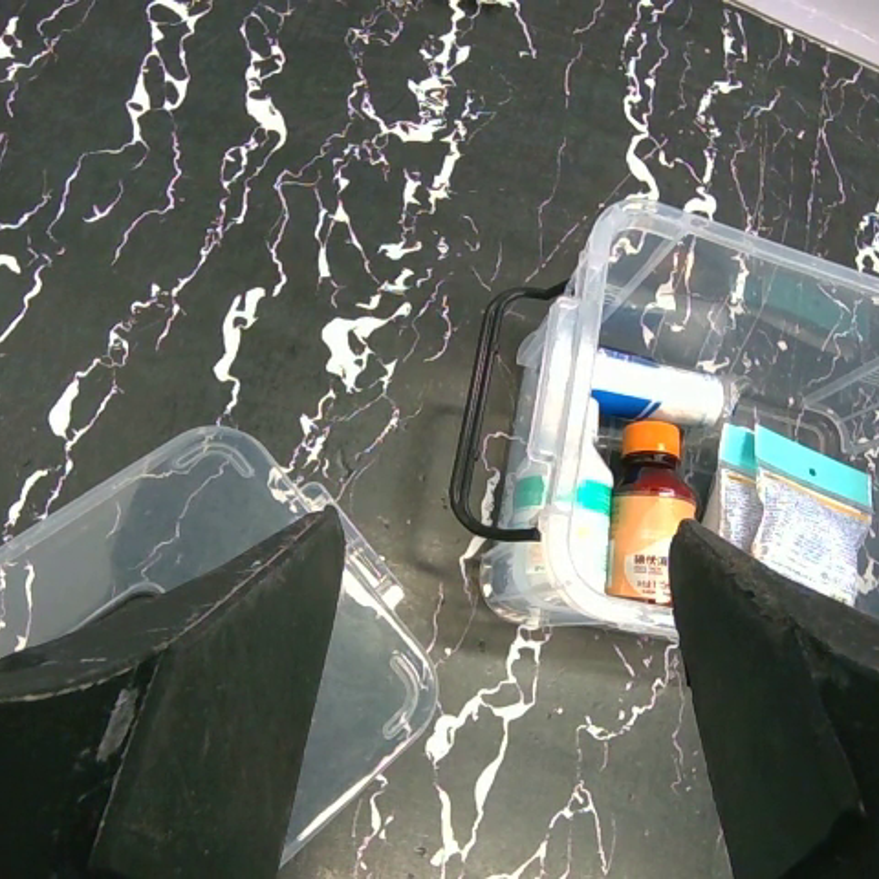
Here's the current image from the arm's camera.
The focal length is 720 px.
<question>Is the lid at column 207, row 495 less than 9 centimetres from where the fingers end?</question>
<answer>No</answer>
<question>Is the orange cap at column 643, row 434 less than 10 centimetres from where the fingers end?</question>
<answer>No</answer>
